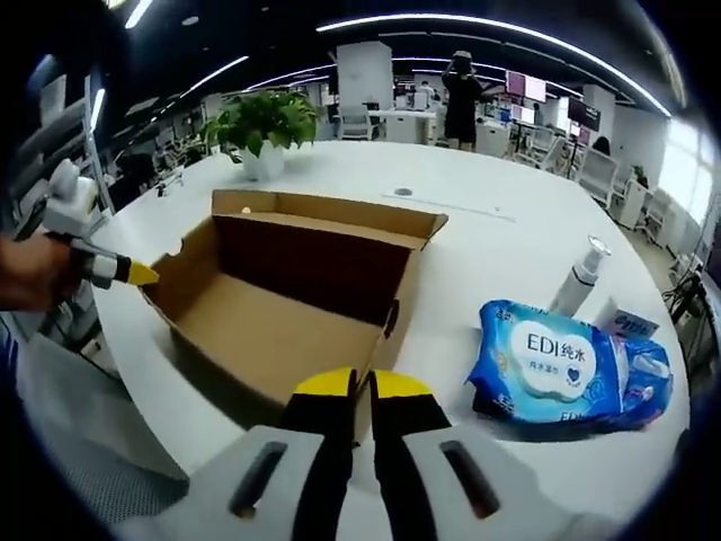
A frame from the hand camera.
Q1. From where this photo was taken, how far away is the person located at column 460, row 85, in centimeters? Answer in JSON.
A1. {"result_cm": 179.2}

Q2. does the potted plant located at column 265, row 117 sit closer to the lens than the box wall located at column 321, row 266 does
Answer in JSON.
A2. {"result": false}

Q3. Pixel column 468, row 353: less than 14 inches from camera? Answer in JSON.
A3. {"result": true}

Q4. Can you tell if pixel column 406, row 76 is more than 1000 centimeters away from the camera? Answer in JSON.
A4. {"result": false}

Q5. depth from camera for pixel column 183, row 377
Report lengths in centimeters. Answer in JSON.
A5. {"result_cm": 19.4}

